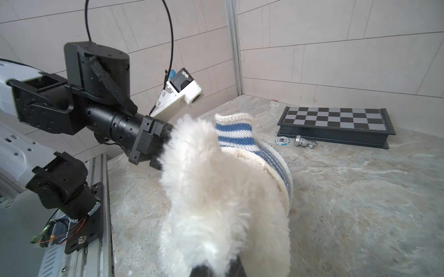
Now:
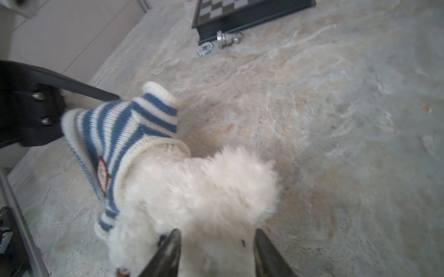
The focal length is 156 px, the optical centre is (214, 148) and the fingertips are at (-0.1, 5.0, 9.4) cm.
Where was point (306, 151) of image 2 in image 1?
[364, 268]
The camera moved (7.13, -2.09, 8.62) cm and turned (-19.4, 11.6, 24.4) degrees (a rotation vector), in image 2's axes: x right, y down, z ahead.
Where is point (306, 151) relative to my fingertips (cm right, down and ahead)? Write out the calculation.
In image 1: (364, 268)
Lens distortion: small, but non-square pixels can throw off triangulation
Depth by eye ≈ 19.4 cm
Right of the camera ≈ 11.5 cm
Down from the camera ≈ 0.2 cm
Offset = (right, down, depth) − fingertips = (11.5, 0.2, 19.4) − (-0.1, 5.0, 9.4) = (11.6, -4.8, 10.0) cm
If I closed now, would that point be between the fingertips? no
